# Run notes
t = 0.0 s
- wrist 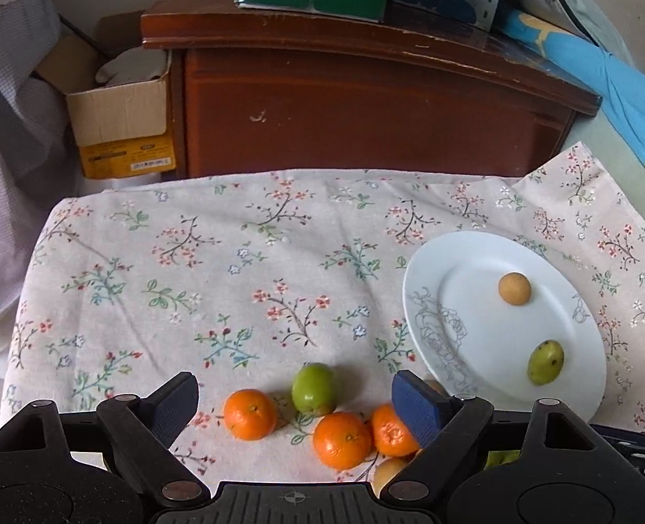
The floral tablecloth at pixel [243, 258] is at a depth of 11.9 inches.
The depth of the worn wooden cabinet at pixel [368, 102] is 13.2 inches.
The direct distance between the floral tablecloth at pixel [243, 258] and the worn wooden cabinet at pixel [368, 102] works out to 7.2 inches.
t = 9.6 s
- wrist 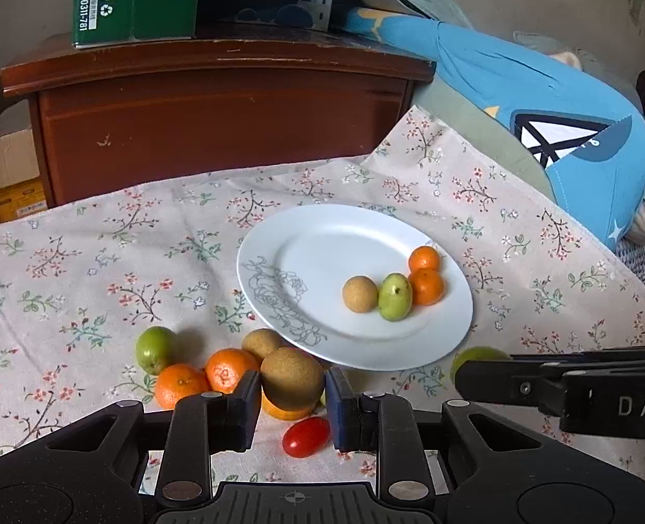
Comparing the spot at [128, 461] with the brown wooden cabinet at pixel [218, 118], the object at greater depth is the brown wooden cabinet at pixel [218, 118].
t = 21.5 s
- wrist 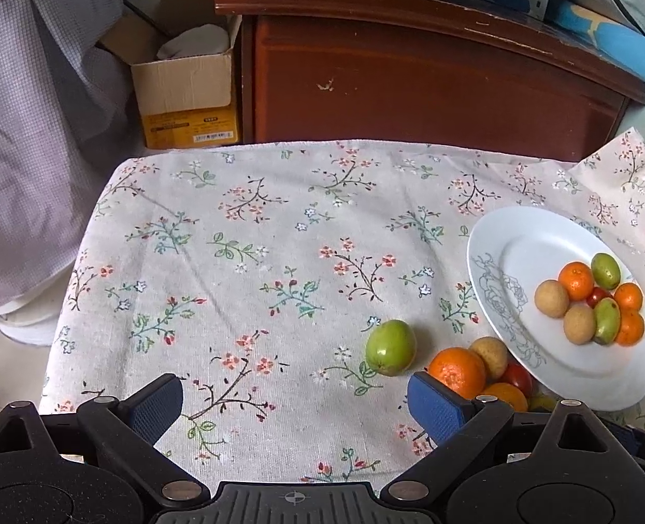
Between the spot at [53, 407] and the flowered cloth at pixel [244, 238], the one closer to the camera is the spot at [53, 407].
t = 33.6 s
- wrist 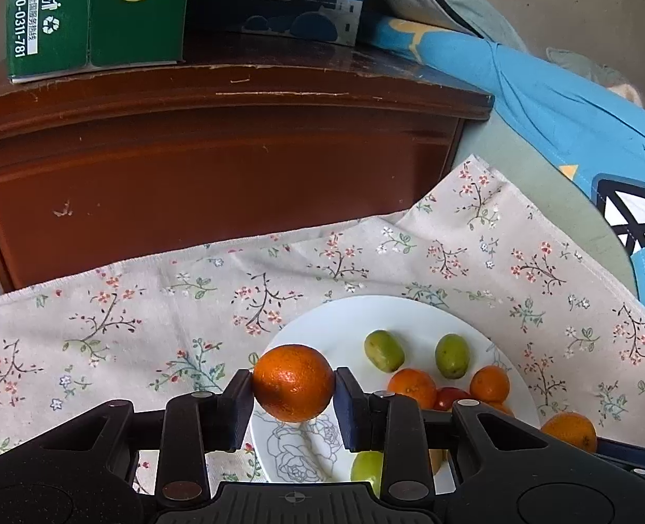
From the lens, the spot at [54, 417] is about 7.3 inches away.
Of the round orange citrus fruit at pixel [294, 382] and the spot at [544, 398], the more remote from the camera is the spot at [544, 398].
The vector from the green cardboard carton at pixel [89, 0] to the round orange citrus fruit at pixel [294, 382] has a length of 9.1 inches.
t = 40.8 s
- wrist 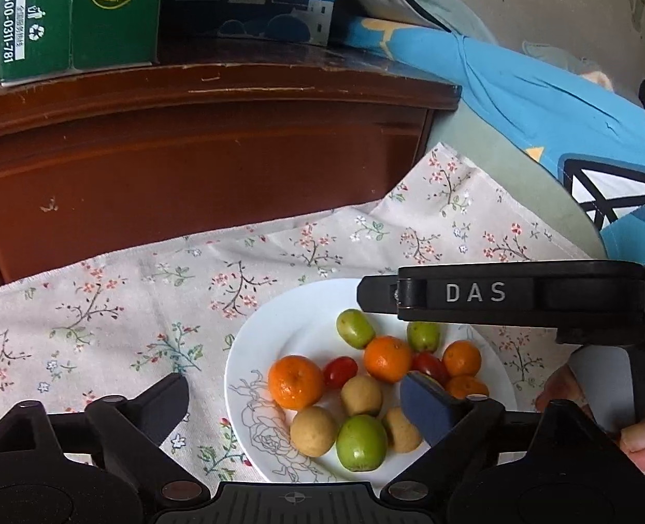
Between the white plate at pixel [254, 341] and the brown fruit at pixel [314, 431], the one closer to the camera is the brown fruit.
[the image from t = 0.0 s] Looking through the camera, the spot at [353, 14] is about 10.2 inches away.
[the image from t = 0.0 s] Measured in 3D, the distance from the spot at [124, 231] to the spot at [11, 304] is 11.3 inches.
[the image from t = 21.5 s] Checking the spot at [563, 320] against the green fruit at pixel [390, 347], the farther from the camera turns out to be the spot at [563, 320].
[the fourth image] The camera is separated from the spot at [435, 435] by 3.6 inches.
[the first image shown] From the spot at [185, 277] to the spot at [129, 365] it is 3.3 inches.
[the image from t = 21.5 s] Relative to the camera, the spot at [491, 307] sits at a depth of 9.7 inches.
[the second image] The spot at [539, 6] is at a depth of 36.2 inches.
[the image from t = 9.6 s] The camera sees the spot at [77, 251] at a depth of 12.0 inches.
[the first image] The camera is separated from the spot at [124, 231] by 11.8 inches.
